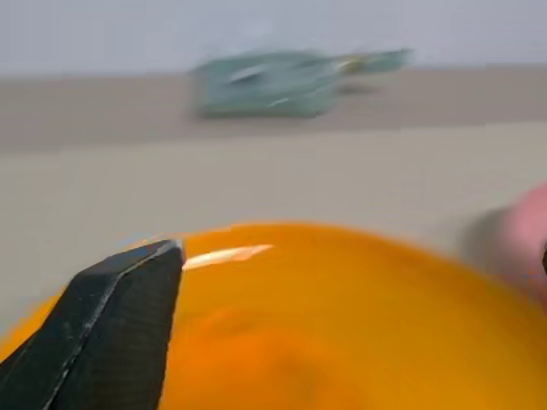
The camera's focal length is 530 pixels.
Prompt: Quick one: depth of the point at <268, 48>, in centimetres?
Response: 51.8 cm

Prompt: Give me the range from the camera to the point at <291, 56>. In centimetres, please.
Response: 52.4 cm

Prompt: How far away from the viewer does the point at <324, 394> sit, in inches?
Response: 6.6 in

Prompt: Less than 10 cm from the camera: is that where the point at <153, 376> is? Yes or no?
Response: Yes

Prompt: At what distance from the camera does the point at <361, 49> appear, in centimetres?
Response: 54.7 cm

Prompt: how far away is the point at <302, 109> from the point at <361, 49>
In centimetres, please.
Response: 13.0 cm

